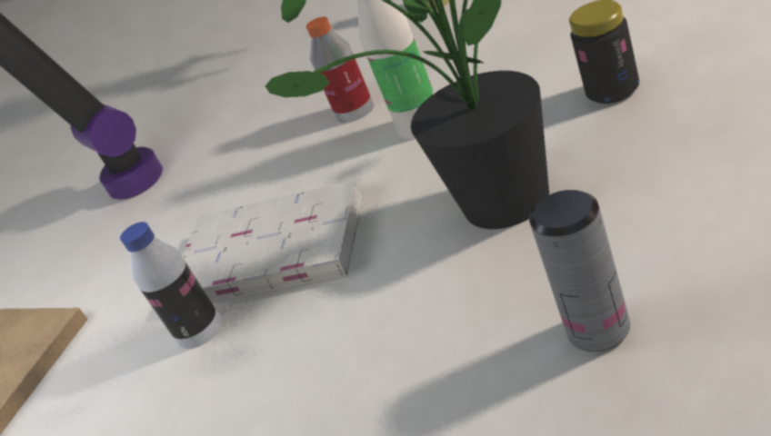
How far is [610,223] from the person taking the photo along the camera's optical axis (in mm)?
844

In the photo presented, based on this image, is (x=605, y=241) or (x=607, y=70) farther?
(x=607, y=70)

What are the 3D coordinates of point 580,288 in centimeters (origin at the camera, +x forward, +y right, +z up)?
(68.2, 15.0, -5.4)

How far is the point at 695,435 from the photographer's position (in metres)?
0.635

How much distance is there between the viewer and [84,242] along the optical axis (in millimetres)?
1183

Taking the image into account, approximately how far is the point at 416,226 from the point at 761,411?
0.414 meters

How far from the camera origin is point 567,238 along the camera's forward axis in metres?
0.653

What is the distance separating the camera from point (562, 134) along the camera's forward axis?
0.988 m

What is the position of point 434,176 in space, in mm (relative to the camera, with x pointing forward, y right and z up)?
(1012, 55, 47)

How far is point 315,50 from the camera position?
1135 millimetres

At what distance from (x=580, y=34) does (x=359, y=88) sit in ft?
1.052

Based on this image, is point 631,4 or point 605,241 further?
point 631,4

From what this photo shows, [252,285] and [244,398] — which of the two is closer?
[244,398]

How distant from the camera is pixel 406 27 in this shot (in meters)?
1.026

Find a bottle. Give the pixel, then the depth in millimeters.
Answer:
[341,77], 1146 millimeters

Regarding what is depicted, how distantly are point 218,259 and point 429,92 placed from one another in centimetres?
32.1

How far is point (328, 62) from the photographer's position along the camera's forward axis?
1132 mm

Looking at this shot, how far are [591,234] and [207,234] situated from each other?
0.524 meters
